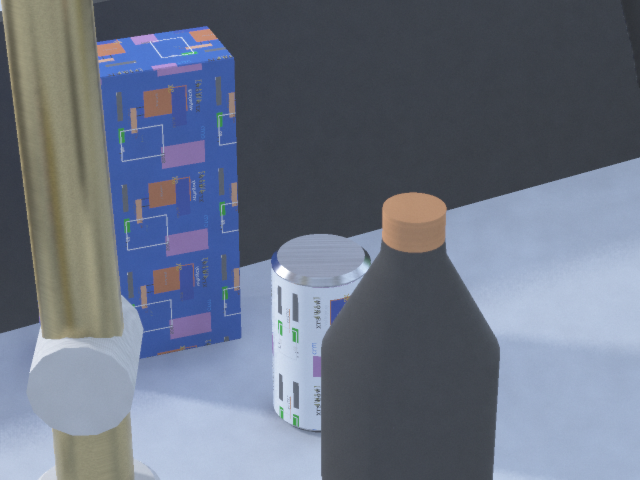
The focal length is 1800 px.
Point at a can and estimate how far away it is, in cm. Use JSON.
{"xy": [306, 315], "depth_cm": 117.0}
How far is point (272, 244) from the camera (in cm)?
155.4
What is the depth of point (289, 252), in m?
1.188
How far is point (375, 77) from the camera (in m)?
1.530
